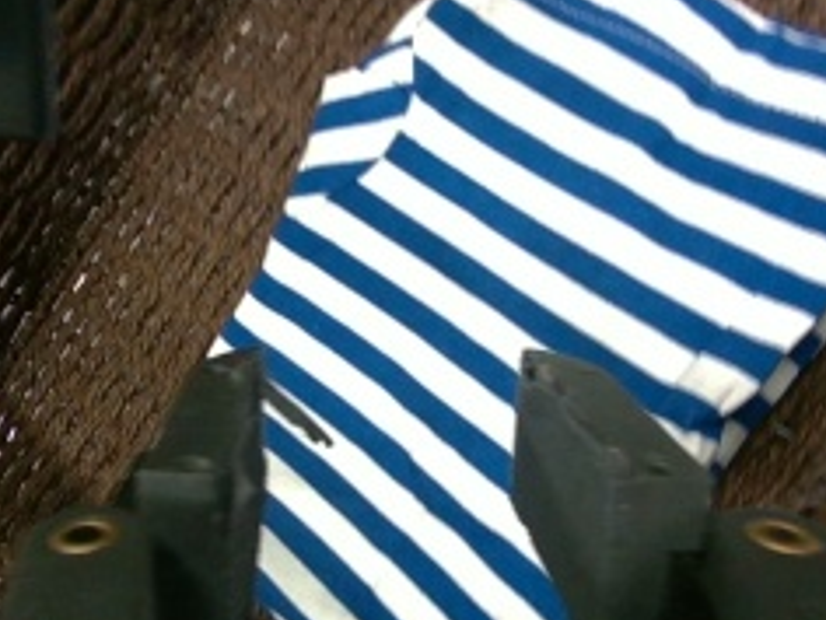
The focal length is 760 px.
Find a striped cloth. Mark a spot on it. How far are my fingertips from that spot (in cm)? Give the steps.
Where the fingertips would meet: pixel (387, 407), depth: about 11.2 cm
Striped cloth: pixel (614, 169), depth: about 19.3 cm
Ahead = object depth - fingertip depth = 19.3 - 11.2 = 8.1 cm
Right of the fingertips: about 6.4 cm
Down from the fingertips: about -5.6 cm
Total distance = sqrt(ahead^2 + right^2 + down^2) = sqrt(8.1^2 + 6.4^2 + (-5.6)^2) = 11.7 cm
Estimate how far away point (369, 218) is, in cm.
21.7
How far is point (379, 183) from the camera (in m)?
0.216
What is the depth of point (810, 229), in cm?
17.2
